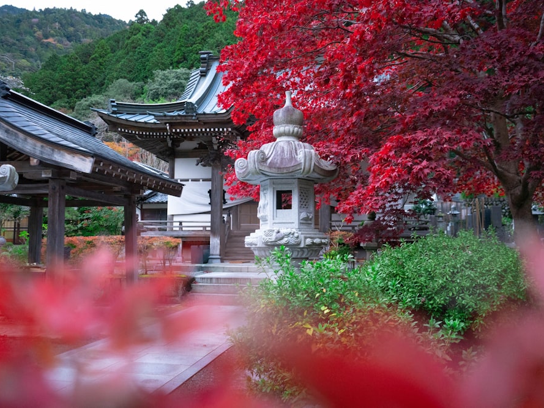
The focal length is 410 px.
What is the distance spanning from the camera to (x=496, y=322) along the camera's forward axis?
384cm

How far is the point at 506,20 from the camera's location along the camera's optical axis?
19.4 feet

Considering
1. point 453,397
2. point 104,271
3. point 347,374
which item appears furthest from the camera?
point 347,374

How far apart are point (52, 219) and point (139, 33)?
41.8 meters

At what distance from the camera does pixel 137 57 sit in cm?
4011

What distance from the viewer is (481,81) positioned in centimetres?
475

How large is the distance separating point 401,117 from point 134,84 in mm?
34626

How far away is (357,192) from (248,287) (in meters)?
2.23

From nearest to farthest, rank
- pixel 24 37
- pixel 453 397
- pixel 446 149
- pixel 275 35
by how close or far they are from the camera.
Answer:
pixel 453 397 → pixel 446 149 → pixel 275 35 → pixel 24 37

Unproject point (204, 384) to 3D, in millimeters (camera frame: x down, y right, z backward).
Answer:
(1697, -631, -3920)

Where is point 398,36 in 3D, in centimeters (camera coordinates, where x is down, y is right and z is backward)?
(-220, 166, -539)

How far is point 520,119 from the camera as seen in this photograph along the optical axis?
19.3ft

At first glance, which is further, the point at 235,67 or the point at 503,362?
the point at 235,67

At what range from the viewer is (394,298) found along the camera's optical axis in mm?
3336

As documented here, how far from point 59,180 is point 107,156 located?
86 cm

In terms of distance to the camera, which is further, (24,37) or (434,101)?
(24,37)

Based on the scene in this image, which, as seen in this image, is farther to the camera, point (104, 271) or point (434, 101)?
point (434, 101)

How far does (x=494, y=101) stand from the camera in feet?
19.2

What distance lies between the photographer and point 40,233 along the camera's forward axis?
9.66 meters

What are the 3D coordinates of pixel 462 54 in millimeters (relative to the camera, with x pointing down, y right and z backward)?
(-1830, 2334, -5020)

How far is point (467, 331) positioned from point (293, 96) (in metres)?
4.64

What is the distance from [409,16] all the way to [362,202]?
2.27 metres

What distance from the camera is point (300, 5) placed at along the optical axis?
530 cm
